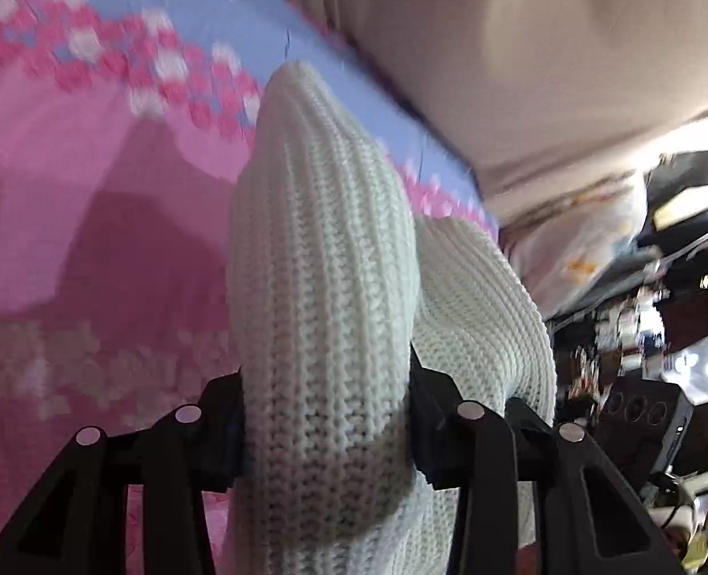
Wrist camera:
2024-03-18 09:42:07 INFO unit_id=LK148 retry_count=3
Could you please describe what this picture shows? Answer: The picture shows a piece of white knitted fabric bunched up between black gripper fingers, with a pink and blue patterned cloth beneath it and a cluttered area at the right.
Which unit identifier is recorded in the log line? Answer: LK148
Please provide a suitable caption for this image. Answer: Black gripper jaws hold a white ribbed knit above a floral-patterned fabric.
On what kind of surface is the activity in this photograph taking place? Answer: A pink and blue patterned cloth
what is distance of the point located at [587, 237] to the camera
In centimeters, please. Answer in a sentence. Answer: The point located at [587, 237] sits 91.8 cm from the camera.
